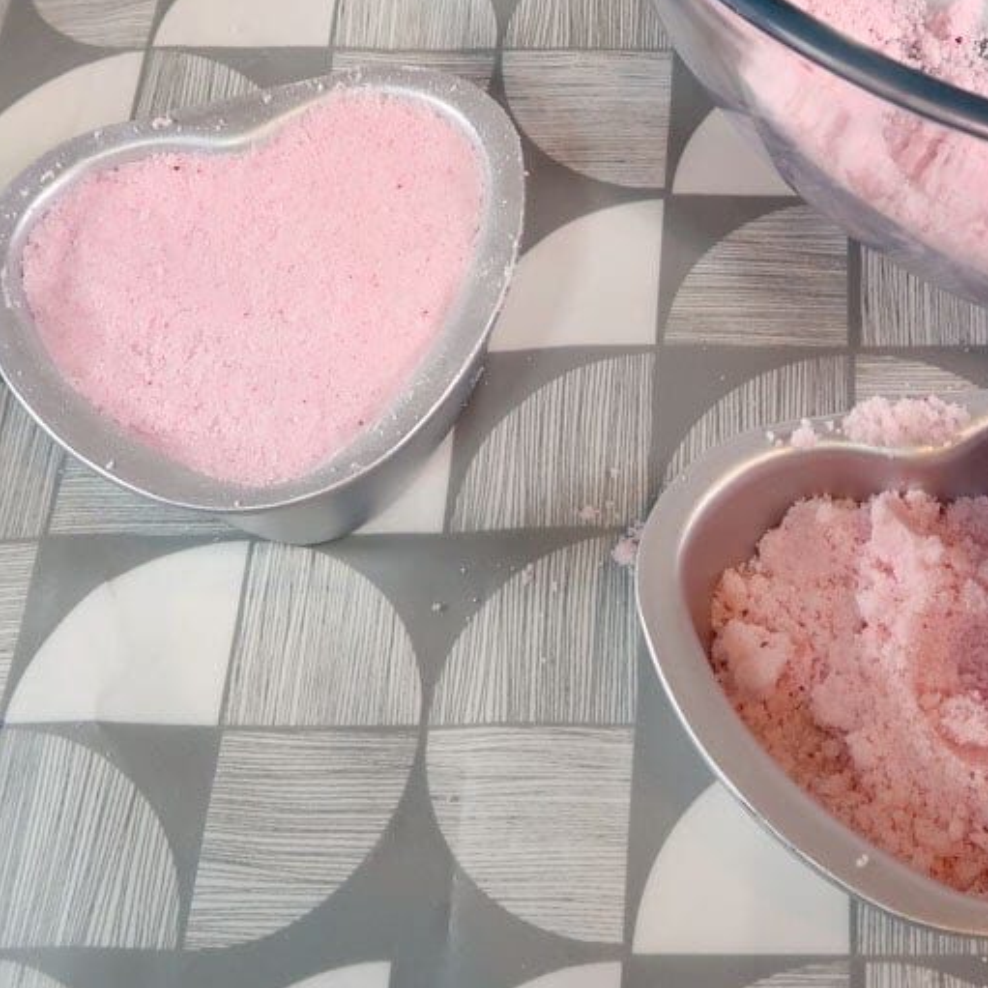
Prompt: The filled heart-shaped mold @ (x=261, y=290) — how wide is it in reality?
A) 1.0 cm B) 4.3 cm C) 8.9 cm D) 2.1 cm
Response: C

Prompt: Okay, the silver aluminum mold @ (x=737, y=756) versus the filled heart-shaped mold @ (x=261, y=290): which one's closer to the camera?
A) the filled heart-shaped mold B) the silver aluminum mold
Response: B

Prompt: Taking depth into account, what's the distance between the filled heart-shaped mold @ (x=261, y=290) and the silver aluminum mold @ (x=737, y=756)?
A) 11.3 cm B) 21.2 cm
Response: A

